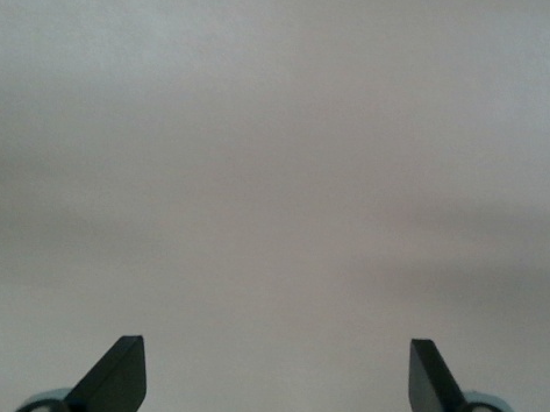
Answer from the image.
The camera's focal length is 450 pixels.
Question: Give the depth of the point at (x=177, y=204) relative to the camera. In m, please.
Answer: 0.580 m

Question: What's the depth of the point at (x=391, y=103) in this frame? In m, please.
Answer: 0.518 m

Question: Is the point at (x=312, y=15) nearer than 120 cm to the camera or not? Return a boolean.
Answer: true

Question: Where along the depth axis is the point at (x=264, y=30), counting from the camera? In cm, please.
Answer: 51.6 cm

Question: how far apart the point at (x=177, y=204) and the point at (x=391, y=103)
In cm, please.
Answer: 29.2 cm

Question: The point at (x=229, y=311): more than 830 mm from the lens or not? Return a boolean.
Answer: false

